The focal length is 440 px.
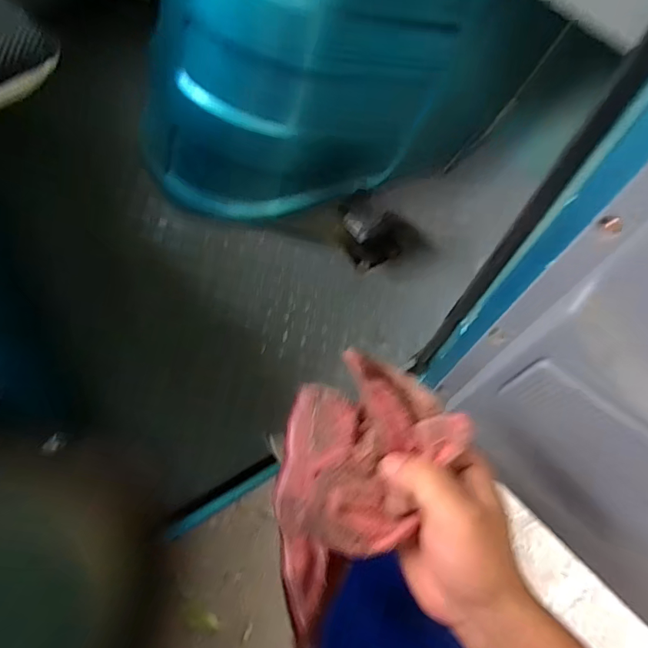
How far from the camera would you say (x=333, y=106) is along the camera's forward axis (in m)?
0.643

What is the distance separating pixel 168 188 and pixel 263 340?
0.951 ft

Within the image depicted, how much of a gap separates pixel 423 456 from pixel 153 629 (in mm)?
684

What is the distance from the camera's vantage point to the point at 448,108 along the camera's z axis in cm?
68.5

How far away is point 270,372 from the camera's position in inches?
23.79

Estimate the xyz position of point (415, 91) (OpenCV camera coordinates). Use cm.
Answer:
(12.8, -33.0, 65.9)

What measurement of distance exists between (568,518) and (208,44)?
667 millimetres

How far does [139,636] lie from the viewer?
0.687m

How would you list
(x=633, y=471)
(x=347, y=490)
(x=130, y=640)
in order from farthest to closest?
(x=130, y=640) → (x=633, y=471) → (x=347, y=490)

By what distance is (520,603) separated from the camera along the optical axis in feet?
0.851

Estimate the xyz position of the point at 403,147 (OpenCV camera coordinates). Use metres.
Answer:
(0.122, -0.274, 0.715)

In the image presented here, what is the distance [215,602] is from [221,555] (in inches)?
2.92

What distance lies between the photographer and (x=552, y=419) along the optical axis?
1.250 ft

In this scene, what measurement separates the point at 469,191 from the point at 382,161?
0.518ft

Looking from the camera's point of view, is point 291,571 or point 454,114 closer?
point 291,571

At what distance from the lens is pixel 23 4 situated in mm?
797

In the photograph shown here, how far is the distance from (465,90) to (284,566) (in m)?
0.665

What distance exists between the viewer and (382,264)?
0.698 metres

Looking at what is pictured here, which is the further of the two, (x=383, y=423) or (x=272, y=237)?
(x=272, y=237)

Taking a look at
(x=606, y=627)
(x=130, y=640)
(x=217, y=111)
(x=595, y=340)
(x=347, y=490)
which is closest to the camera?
(x=347, y=490)

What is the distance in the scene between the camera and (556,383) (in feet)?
1.149

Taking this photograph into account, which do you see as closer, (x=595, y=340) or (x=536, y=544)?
(x=595, y=340)

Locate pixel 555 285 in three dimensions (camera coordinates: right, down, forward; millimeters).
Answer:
(164, -27, 326)
